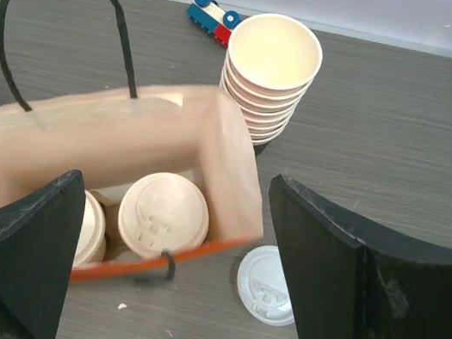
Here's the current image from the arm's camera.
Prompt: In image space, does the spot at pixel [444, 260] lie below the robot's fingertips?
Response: Yes.

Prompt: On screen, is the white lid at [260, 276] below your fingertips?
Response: Yes.

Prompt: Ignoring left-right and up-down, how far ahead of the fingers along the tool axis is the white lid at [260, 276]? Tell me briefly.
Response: Around 0.082 meters forward.

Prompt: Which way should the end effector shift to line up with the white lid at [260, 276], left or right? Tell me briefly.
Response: Right, that's it.

